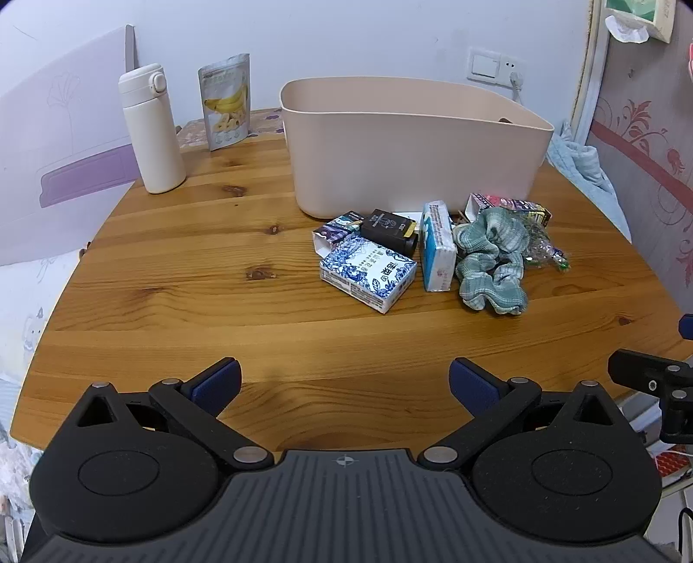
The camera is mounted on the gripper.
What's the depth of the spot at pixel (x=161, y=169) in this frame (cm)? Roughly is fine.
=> Roughly 37 cm from the viewpoint.
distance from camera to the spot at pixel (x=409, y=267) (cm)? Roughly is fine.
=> Approximately 25 cm.
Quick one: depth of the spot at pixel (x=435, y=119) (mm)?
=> 241 mm, roughly.
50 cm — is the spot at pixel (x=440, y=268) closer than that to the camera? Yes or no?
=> Yes.
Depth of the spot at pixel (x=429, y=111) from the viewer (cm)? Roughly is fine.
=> It's roughly 42 cm from the lens.
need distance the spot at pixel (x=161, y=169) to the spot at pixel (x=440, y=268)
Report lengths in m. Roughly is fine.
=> My estimate is 0.38 m.
